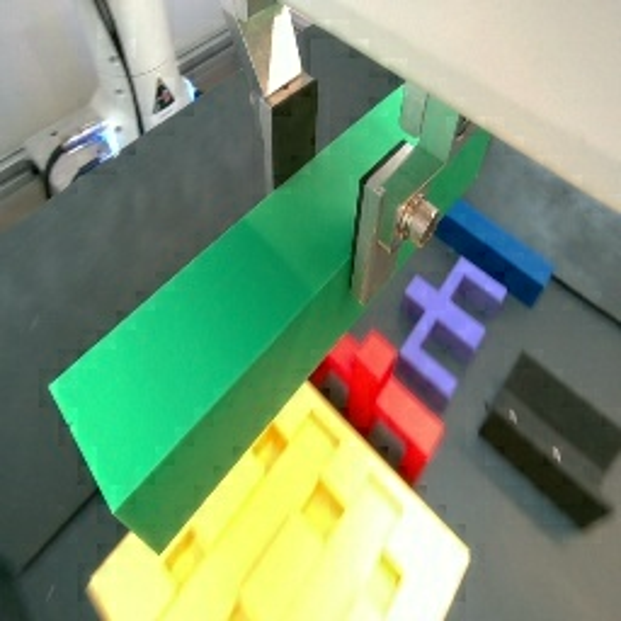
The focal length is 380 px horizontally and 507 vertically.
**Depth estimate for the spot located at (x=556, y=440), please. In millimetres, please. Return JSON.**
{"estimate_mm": 419}

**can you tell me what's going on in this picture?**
a gripper is holding a long green block above a dark gray surface with a yellow board with recesses, red, purple and blue pieces and a black block, and part of a white robot is visible in the background.

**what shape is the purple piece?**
it's a branching shape with several prongs sticking out from a central bar.

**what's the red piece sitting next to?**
it's between the yellow board with recesses and the purple piece.

